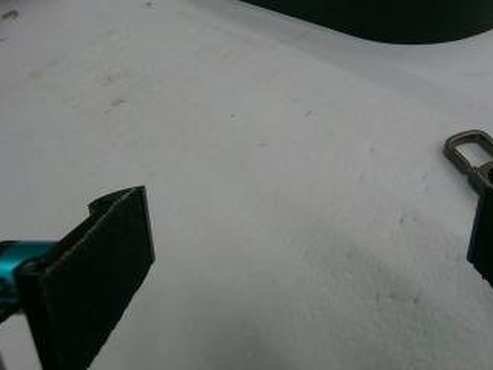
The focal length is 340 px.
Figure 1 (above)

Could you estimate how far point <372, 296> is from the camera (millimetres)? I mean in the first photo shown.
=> 120 mm.
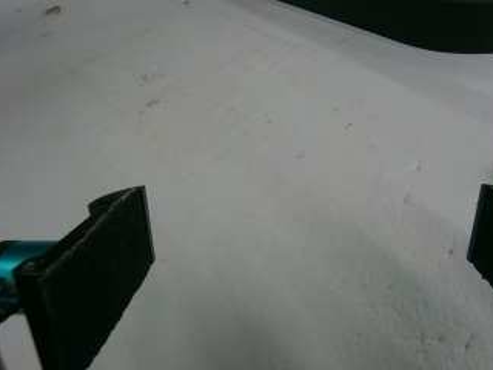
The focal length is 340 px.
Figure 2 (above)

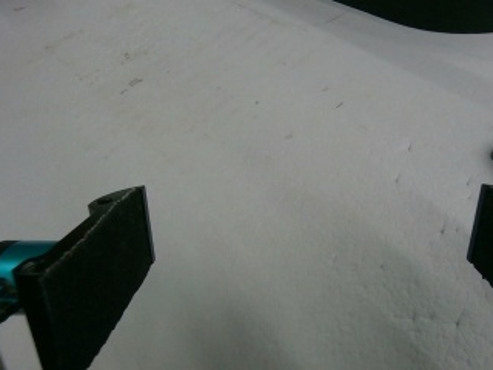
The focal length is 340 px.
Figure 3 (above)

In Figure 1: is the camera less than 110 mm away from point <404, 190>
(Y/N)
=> N.
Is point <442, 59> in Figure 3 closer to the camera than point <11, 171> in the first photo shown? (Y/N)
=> Y.
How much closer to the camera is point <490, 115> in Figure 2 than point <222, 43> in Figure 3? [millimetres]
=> 65 mm.
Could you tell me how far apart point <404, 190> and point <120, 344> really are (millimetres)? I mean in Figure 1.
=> 131 mm.
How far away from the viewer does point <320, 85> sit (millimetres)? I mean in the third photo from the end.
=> 199 mm.
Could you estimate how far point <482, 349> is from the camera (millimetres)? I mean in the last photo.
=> 97 mm.
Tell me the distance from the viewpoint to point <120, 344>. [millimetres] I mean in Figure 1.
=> 129 mm.
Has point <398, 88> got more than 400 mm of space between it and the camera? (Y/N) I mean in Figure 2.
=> N.
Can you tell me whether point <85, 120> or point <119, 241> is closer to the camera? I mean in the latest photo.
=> Point <119, 241>.
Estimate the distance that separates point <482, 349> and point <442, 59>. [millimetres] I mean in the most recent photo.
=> 148 mm.
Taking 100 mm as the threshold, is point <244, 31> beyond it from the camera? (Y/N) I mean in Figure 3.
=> Y.
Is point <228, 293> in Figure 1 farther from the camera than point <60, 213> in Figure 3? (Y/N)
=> N.
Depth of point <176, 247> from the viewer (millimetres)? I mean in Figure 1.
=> 150 mm.
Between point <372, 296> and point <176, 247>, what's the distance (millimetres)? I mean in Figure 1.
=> 84 mm.
